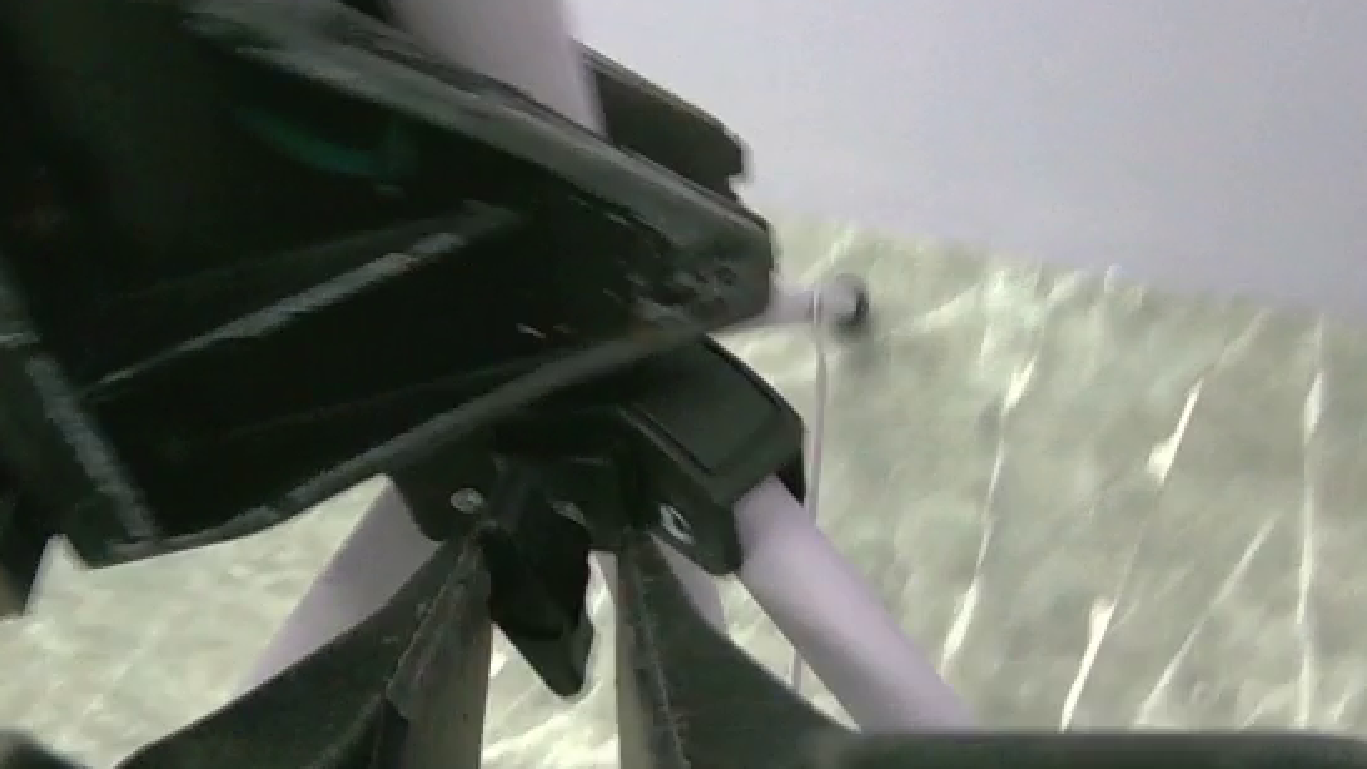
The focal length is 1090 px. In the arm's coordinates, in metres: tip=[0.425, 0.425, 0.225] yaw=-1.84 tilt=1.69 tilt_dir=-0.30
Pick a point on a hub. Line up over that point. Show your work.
Hub: pixel (544, 604)
Spot straight below the gripper: (551, 554)
Offset right in the picture ≈ 0.000 m
Offset up in the picture ≈ -0.008 m
Picture right, in the arm's axes = (cos(yaw), sin(yaw)) = (cos(-1.84), sin(-1.84)) = (-0.266, -0.964)
Picture up, in the arm's axes = (-sin(yaw), cos(yaw)) = (0.964, -0.266)
Move = offset right × picture right + offset up × picture up = 0.000 × (-0.266, -0.964) + (-0.008) × (0.964, -0.266) = (-0.008, 0.002) m
Goal = tip + move = (0.425, 0.425) + (-0.008, 0.002) = (0.417, 0.427) m
Length of the move = √((-0.008)² + 0.002²) = 0.008 m
Lined up to begin with (within 0.02 m)? 0.008 < 0.02, so yes
